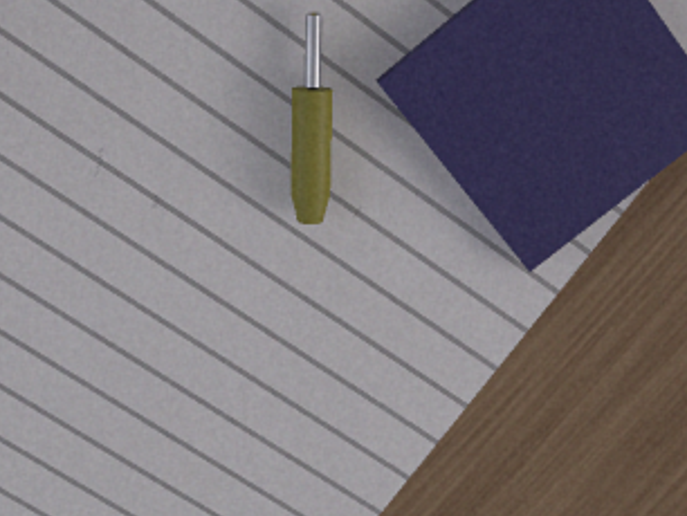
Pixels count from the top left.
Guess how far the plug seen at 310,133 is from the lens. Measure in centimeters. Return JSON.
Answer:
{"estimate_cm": 27.5}
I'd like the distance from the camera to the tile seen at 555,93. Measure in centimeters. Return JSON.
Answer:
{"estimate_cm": 27.8}
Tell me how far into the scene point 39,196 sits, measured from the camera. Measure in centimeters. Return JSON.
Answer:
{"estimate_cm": 28.6}
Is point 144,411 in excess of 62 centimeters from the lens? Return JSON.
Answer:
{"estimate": false}
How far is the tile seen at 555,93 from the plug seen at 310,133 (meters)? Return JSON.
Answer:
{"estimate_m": 0.060}
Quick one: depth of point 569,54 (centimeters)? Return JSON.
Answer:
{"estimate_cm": 27.6}
